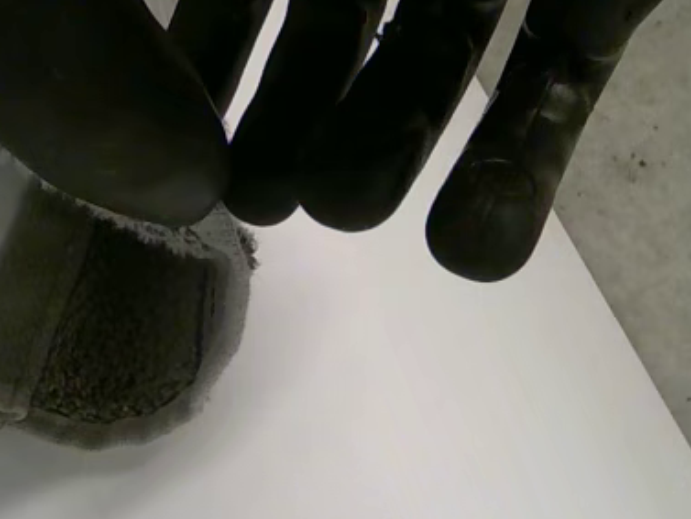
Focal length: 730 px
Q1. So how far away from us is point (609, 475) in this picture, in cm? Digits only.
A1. 45.4

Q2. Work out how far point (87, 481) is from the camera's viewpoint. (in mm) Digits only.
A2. 178

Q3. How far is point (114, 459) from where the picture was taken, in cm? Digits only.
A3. 18.8

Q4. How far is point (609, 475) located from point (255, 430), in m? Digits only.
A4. 0.297

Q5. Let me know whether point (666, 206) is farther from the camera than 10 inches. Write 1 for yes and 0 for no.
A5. 1

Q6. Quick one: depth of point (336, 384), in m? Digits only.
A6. 0.284

